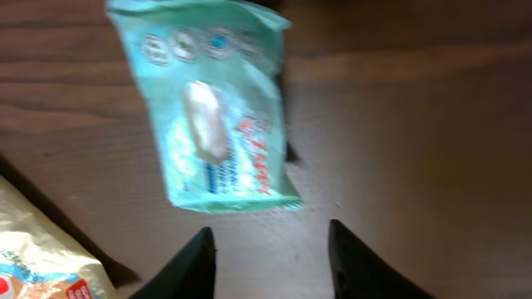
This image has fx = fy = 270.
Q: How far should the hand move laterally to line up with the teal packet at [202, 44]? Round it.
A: 1 in to the left
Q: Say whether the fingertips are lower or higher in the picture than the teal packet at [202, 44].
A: lower
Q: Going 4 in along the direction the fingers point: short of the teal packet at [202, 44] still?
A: no
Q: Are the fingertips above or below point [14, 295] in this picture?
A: above
